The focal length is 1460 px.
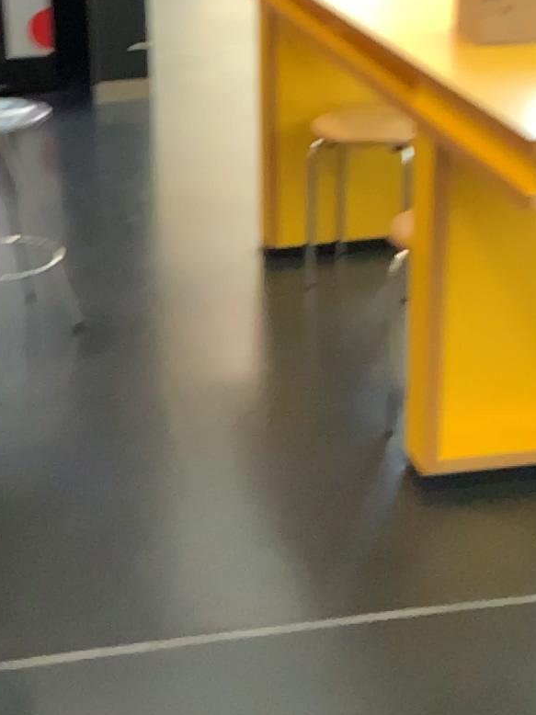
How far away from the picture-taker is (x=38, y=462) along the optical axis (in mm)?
3199

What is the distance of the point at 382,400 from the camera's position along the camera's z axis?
351 cm

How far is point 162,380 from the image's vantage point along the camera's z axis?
3.59 meters

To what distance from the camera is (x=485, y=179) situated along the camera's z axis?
9.59 ft

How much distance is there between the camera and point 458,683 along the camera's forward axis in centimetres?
251

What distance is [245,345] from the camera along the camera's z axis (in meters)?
3.79

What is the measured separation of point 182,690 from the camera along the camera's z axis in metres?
2.49

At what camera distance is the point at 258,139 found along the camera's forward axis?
13.5ft

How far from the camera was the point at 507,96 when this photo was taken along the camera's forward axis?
8.49 feet
